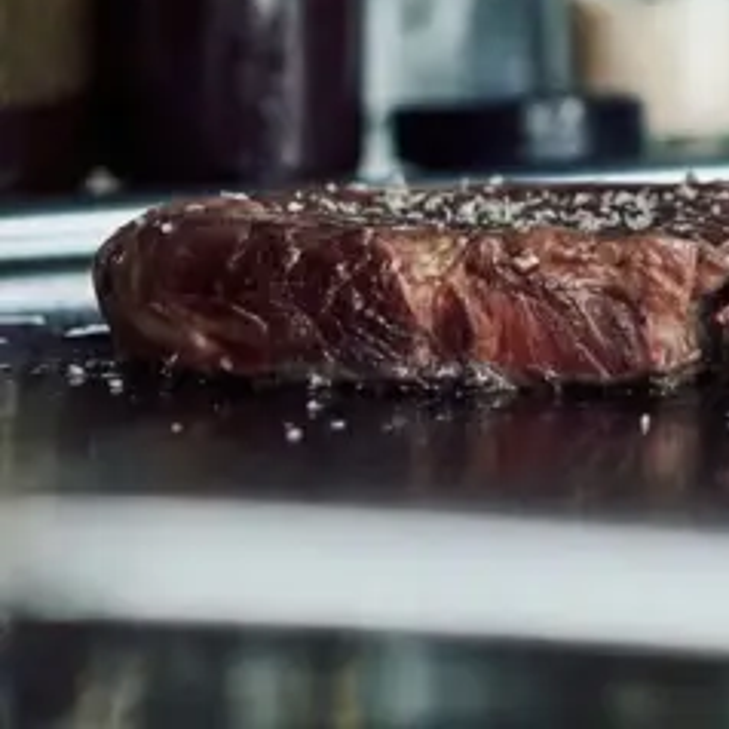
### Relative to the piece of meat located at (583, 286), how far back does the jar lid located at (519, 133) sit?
23.2 cm

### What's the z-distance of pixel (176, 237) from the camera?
113.7 cm

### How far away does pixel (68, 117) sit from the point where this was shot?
134.9 cm

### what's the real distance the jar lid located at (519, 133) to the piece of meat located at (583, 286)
23.3 cm

